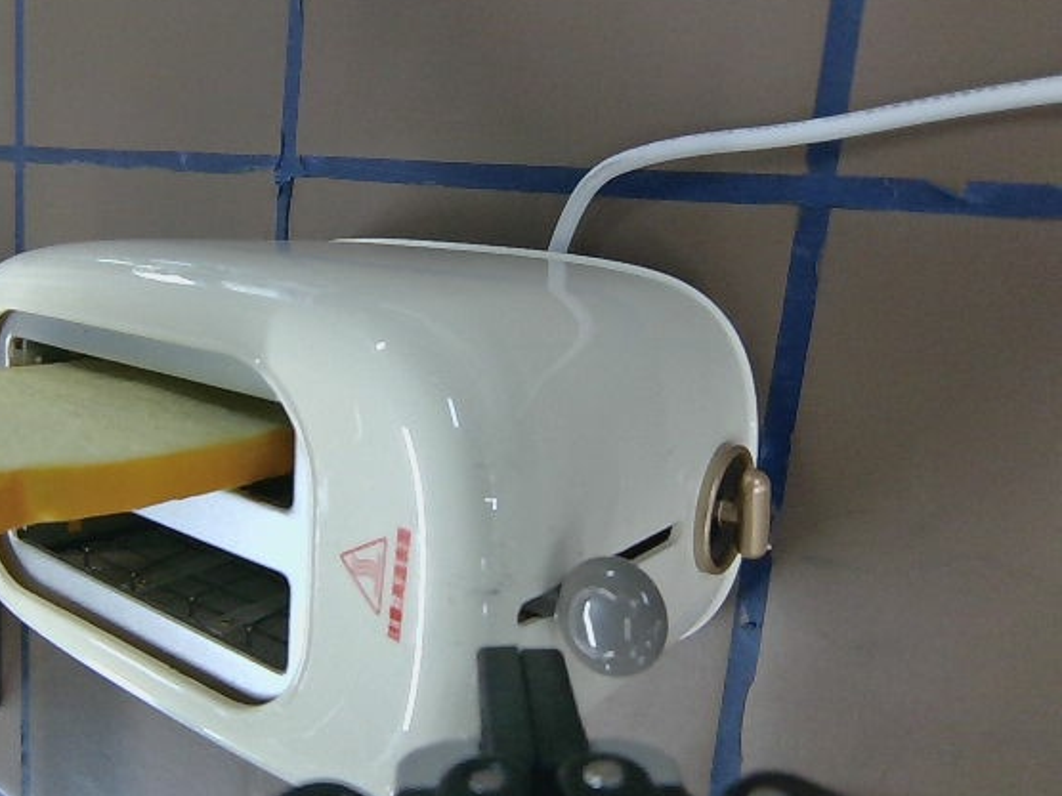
Is the grey lever knob @ 614,617 small enough across to fit a 0.01m opening? Reply YES or NO.
NO.
between the grey lever knob @ 614,617 and the gold dial @ 740,508 which is further from camera
gold dial
